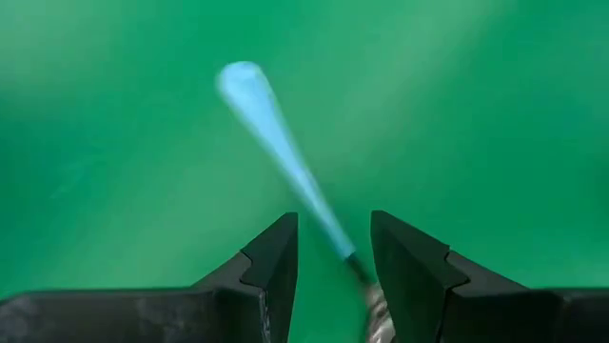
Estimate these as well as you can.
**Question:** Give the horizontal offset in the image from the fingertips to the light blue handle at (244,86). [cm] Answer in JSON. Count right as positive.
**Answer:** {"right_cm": -4.3}

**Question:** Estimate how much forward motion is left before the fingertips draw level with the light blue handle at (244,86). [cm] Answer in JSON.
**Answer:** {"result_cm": 6.8}

